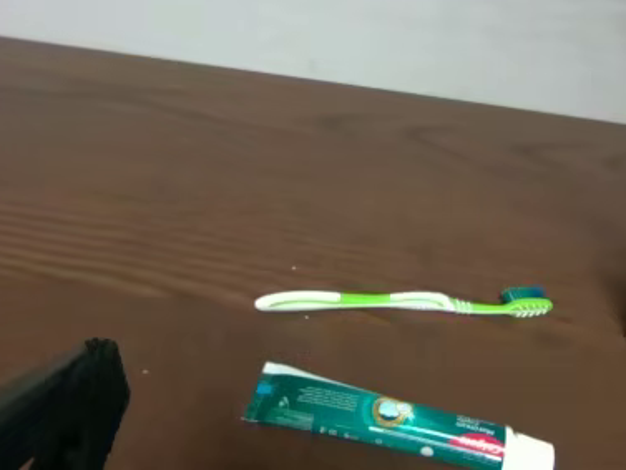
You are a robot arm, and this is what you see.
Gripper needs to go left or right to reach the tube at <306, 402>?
left
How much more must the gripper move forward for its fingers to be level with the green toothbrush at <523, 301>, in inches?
about 8.1 inches
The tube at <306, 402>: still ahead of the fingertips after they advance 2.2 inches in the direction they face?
yes
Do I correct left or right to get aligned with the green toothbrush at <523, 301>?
right
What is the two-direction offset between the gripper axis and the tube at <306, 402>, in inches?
left 1.2 inches and down 5.6 inches
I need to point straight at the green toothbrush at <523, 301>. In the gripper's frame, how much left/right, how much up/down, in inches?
right 4.0 inches and down 6.2 inches
